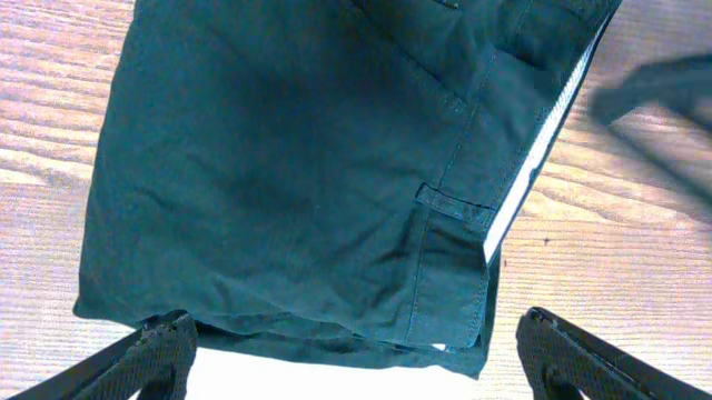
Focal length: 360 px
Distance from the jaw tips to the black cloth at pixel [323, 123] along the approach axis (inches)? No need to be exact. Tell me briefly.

6 in.

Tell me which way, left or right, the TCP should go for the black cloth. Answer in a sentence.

It's left for the black cloth.

